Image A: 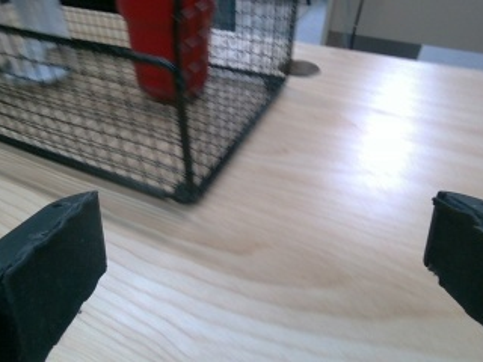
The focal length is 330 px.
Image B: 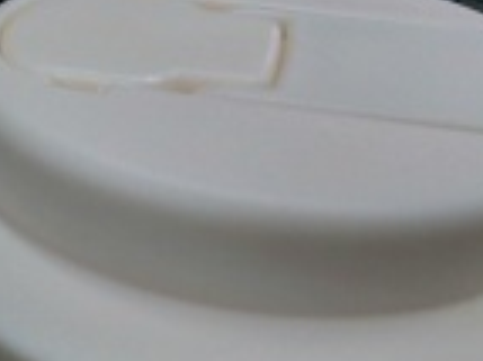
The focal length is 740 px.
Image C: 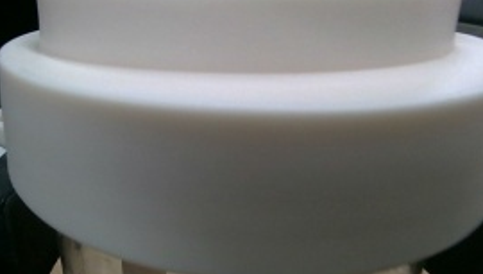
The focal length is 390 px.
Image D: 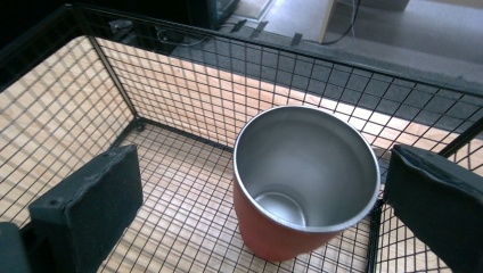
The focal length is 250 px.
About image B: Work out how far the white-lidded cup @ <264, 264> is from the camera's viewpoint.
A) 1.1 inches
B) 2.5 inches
B) 2.5 inches

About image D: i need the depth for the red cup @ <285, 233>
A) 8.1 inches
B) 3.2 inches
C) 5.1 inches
C) 5.1 inches

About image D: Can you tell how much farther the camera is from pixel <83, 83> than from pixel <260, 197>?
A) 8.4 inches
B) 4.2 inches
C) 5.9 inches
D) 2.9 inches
C) 5.9 inches

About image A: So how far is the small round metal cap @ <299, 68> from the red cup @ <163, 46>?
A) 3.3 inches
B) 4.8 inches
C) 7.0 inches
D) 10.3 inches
C) 7.0 inches

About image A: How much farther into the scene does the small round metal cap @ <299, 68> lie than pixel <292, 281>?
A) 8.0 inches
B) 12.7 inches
A) 8.0 inches

